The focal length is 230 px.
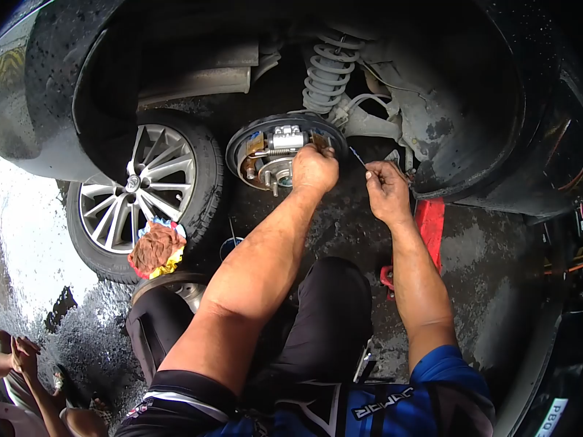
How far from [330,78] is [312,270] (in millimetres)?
478

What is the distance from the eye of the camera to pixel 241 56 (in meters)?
0.401

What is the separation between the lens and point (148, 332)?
326 mm

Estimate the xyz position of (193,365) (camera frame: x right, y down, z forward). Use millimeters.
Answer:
(-93, 141, 165)

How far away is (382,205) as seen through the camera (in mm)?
367

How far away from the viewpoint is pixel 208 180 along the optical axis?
0.589 meters

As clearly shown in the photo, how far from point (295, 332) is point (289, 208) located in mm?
319

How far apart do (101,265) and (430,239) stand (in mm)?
1128

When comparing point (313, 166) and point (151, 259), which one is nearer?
point (313, 166)

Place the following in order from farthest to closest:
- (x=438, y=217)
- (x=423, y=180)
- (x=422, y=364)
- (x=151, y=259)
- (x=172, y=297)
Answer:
(x=438, y=217) > (x=423, y=180) > (x=151, y=259) > (x=172, y=297) > (x=422, y=364)

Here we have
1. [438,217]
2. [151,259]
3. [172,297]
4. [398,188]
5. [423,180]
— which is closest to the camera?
[398,188]

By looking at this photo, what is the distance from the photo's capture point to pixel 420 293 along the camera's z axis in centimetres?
33.6

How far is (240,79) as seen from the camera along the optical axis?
454 mm

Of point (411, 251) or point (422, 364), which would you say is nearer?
point (422, 364)

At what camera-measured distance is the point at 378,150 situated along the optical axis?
3.446 feet

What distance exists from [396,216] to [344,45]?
366mm

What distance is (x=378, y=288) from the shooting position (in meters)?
0.830

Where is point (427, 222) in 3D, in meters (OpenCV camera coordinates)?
(0.524, 0.011, 0.749)

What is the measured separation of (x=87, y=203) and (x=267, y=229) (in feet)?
2.166

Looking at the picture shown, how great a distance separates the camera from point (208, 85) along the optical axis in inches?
17.45

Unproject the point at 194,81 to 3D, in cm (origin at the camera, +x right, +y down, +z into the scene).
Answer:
(-22.7, -33.2, 42.5)

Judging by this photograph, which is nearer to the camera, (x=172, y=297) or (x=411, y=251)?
(x=411, y=251)

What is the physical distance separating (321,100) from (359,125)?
0.520ft
